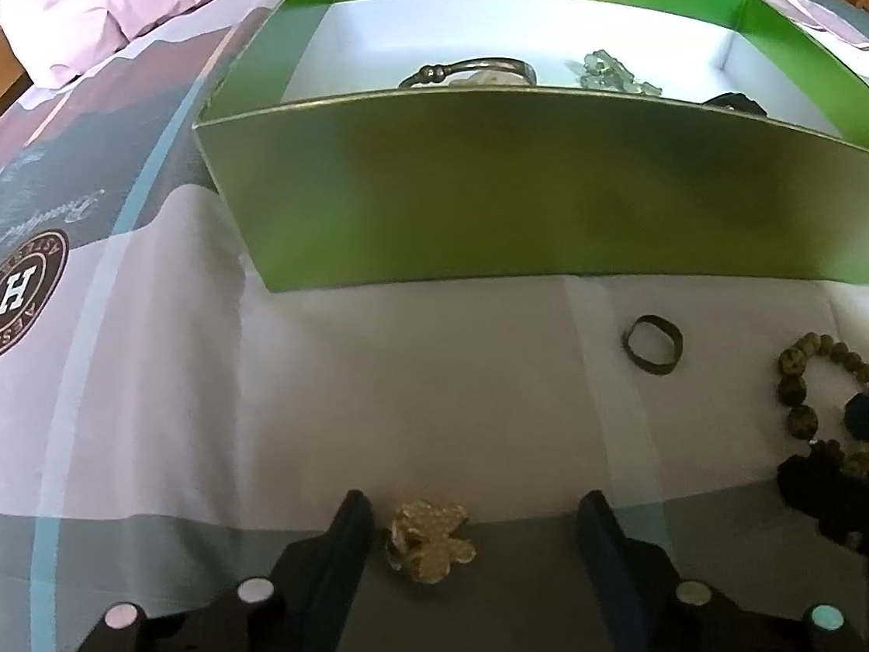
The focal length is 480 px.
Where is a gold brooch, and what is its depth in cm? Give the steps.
Position in the image: (423, 546)
Edges: (389, 537), (473, 547)
Apparent span = √((473 − 389)² + (547 − 537)²) = 85 px
Physical span ≈ 2.1 cm
Distance from the camera = focal length × physical span ÷ apparent span = 480 × 2.1 ÷ 85 = 11.9 cm
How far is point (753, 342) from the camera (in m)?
0.151
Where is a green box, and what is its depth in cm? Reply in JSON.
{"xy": [392, 185], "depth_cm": 11.9}
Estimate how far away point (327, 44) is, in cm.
20.4
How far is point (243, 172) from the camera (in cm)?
10.8
